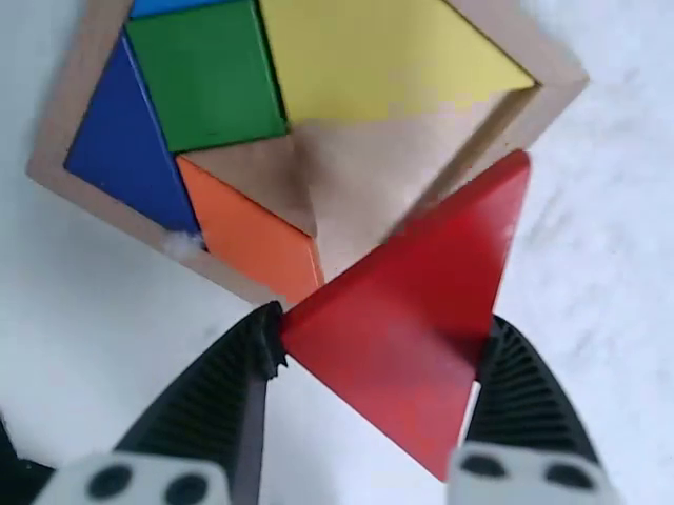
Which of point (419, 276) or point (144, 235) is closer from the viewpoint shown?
point (419, 276)

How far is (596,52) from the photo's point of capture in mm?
133

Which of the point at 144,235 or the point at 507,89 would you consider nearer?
the point at 507,89

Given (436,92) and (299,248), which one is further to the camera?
(299,248)

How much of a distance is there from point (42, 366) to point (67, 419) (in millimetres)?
32

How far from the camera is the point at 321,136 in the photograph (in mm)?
146

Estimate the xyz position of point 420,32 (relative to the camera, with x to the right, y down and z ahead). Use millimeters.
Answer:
(19, -58, 125)

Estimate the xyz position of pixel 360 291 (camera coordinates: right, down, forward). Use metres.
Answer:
(0.003, 0.009, 0.108)

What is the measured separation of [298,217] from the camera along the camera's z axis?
157 millimetres

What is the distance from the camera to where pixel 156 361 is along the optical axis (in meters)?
0.198

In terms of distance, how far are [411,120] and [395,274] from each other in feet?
0.191

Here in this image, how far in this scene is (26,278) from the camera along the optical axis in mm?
179

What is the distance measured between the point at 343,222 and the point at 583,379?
4.77 inches

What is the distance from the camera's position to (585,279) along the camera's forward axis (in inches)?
6.75

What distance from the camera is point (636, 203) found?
156 mm

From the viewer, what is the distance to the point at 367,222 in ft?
0.524
